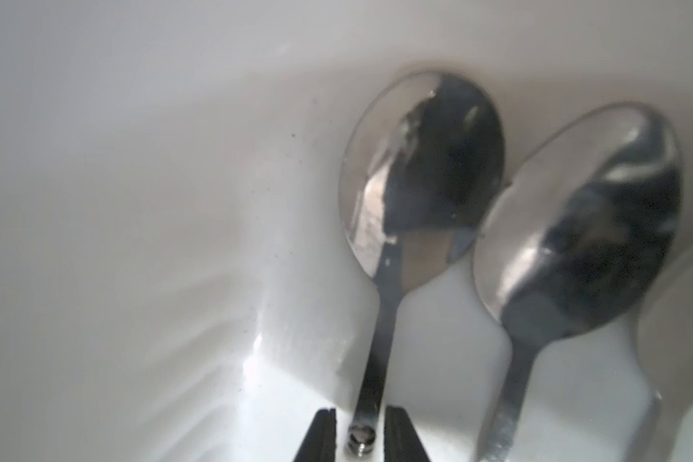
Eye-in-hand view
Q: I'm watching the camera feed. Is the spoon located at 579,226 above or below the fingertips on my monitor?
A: above
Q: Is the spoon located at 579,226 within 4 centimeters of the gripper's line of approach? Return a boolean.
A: false
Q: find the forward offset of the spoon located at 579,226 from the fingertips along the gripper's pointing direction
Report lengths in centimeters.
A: 0.5 centimeters
